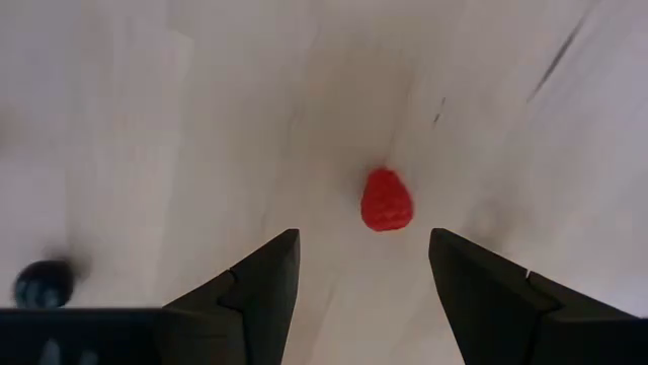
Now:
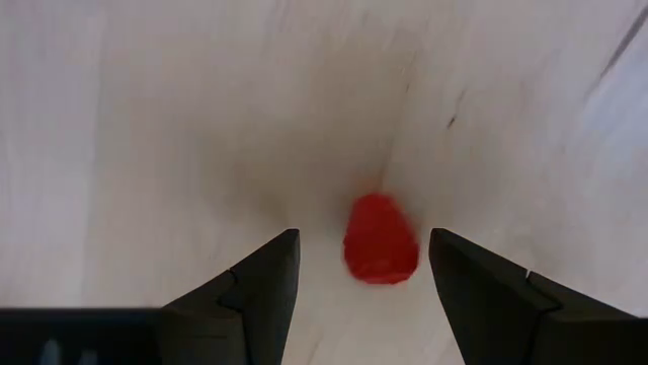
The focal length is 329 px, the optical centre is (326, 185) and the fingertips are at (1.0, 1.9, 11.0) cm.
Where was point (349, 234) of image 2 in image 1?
[364, 198]
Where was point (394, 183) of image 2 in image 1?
[396, 160]
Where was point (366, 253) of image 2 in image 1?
[376, 210]
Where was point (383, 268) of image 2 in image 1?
[388, 217]
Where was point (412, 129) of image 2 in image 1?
[409, 123]
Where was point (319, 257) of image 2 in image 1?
[341, 213]
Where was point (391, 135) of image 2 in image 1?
[394, 127]
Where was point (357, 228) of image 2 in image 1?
[370, 193]
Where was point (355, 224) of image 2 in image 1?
[368, 190]
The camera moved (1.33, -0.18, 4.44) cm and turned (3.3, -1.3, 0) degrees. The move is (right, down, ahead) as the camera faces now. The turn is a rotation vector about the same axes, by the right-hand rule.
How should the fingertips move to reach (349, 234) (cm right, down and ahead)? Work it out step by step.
Same point in image 1: (364, 198)
Lens distortion: small
With the camera's turn undone = (364, 198) rotated by (-3.3, 1.3, 0) degrees = (372, 217)
Parallax in x = 372 - 349 = 23 px
Pixels from centre = 372 - 326 = 46 px
Depth = (focal length * move right - pixels from centre * move ahead) / parallax = (329 * 1.33 - 46 * 4.44) / 23 = (437.57 - 204.24) / 23 = 233.33 / 23 = 10.1 cm
Right of the camera = (x - centre x) * depth / focal length = (349 - 326) * 10.1 / 329 = 0.7 cm
Down from the camera = (y - centre y) * depth / focal length = (234 - 185) * 10.1 / 329 = 1.5 cm
From the fingertips = (right, down, depth) - fingertips = (0.7, 1.5, 10.1) - (1.0, 1.9, 11.0) = (-0.3, -0.4, -0.9) cm
Is that point where the fingertips would close? yes
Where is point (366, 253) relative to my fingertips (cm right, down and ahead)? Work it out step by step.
Same point in image 1: (376, 210)
Lens distortion: small
With the camera's turn undone = (376, 210) rotated by (-3.3, 1.3, 0) degrees = (384, 229)
Parallax in y = 229 - 253 = -24 px
Pixels from centre = 229 - 185 = 44 px
Depth = (focal length * move down - pixels from centre * move ahead) / parallax = (329 * (-0.18) - 44 * 4.44) / (-24) = (-59.22 - 195.36) / (-24) = -254.58 / (-24) = 10.6 cm
Right of the camera = (x - centre x) * depth / focal length = (366 - 326) * 10.6 / 329 = 1.3 cm
Down from the camera = (y - centre y) * depth / focal length = (253 - 185) * 10.6 / 329 = 2.2 cm
From the fingertips = (right, down, depth) - fingertips = (1.3, 2.2, 10.6) - (1.0, 1.9, 11.0) = (0.3, 0.3, -0.4) cm
Is that point where the fingertips would close? yes
